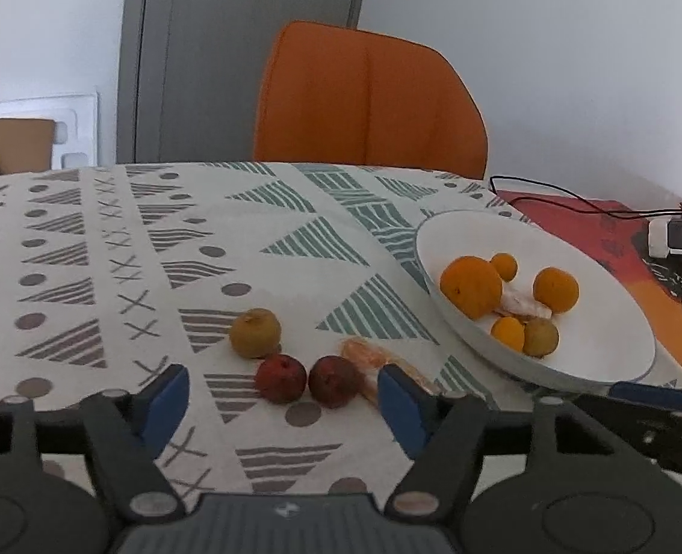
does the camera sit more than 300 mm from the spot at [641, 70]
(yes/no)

Yes

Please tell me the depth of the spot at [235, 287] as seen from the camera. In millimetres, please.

Its depth is about 274 mm.

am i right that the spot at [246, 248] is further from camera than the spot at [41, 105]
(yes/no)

No

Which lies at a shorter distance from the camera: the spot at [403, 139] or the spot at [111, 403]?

The spot at [111, 403] sits closer.

